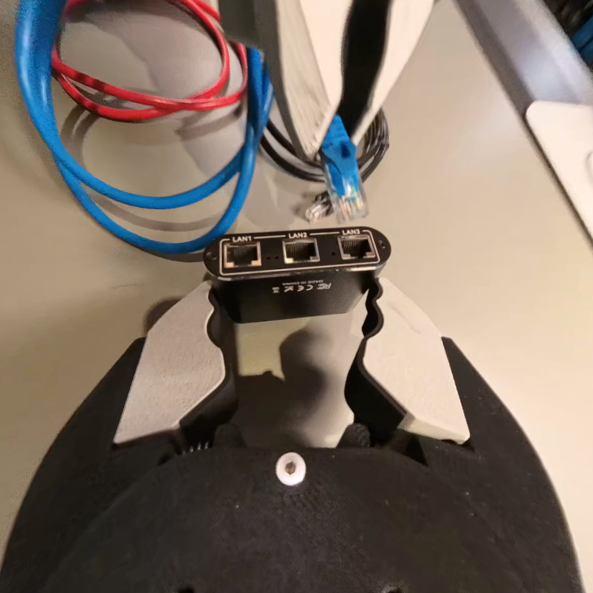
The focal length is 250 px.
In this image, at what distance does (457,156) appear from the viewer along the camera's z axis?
241mm

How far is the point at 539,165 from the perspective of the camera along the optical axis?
0.872ft

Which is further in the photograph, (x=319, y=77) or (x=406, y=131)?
(x=406, y=131)

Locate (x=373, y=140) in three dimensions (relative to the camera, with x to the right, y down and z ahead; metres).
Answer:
(0.065, -0.131, 0.209)

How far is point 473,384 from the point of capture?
7.1 cm

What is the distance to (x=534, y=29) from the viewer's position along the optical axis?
1.175 ft

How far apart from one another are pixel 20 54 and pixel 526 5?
2.073 feet

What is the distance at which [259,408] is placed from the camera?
0.457 ft

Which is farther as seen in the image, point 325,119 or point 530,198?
point 530,198

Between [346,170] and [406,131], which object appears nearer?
[346,170]

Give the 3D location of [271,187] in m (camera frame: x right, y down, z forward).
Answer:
(-0.019, -0.081, 0.184)

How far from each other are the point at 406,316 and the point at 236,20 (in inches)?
4.89

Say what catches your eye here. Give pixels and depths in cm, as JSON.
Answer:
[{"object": "switch", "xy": [296, 282], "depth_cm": 10.5}]

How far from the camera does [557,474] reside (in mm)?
168

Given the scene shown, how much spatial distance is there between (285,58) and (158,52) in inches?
7.96

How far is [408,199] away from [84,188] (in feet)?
0.762

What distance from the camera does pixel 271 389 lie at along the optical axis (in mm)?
144

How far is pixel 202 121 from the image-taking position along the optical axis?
0.611ft
